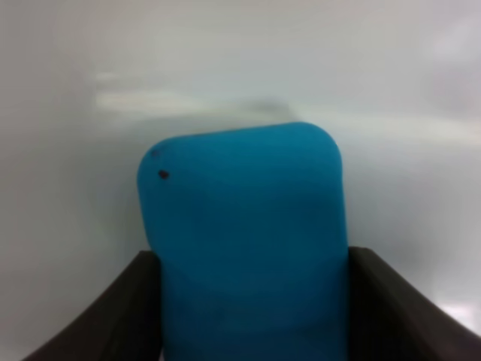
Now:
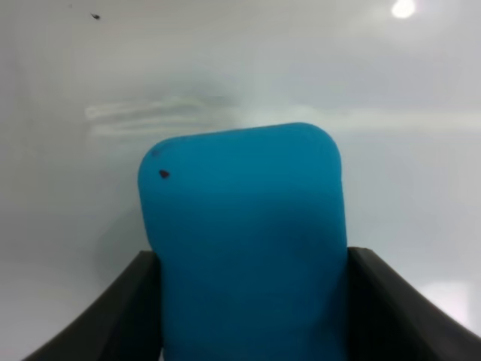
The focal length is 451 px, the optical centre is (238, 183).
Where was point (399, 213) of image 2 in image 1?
out of view
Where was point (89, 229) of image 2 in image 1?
out of view
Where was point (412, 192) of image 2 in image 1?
out of view
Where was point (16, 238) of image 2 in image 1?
out of view
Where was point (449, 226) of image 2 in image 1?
out of view
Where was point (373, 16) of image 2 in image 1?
out of view
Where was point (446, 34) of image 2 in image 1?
out of view
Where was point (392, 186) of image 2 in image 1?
out of view
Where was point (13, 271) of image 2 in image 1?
out of view
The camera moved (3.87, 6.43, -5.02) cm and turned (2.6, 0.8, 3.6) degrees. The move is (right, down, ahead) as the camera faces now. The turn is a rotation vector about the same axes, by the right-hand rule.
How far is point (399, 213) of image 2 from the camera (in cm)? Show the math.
In image 1: out of view, so can't triangulate
Depth by eye ≈ 16.3 cm
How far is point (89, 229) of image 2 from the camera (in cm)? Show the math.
In image 1: out of view, so can't triangulate
Depth by eye ≈ 16.3 cm
